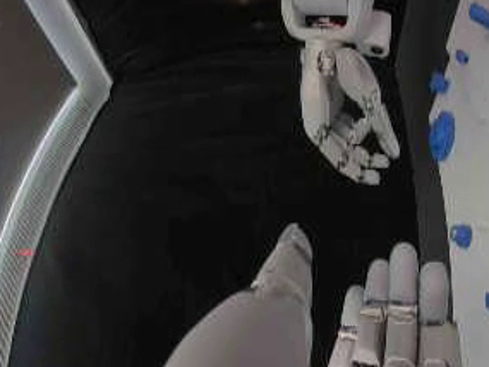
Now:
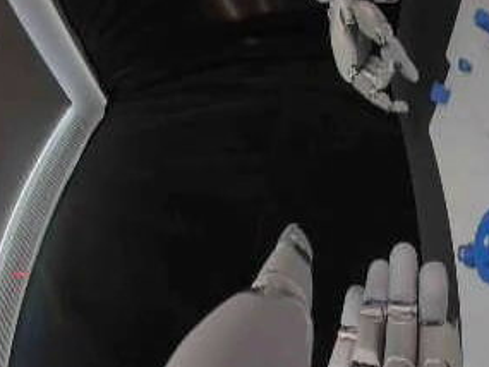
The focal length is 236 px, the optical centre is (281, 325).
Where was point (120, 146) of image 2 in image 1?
[125, 128]
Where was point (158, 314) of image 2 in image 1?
[160, 293]
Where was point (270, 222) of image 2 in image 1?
[271, 206]
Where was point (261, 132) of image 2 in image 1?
[266, 118]
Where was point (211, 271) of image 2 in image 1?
[213, 252]
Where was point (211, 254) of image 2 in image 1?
[214, 235]
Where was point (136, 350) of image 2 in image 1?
[137, 328]
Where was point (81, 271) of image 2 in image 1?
[84, 251]
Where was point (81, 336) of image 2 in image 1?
[83, 314]
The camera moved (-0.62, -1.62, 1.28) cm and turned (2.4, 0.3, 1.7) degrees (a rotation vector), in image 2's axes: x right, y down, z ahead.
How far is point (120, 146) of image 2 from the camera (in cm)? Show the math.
In image 1: (125, 128)
Lens distortion: too large to triangulate
Estimated depth: about 102.0 cm
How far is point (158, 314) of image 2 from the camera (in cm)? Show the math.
In image 1: (160, 293)
Lens distortion: too large to triangulate
Estimated depth: about 74.3 cm
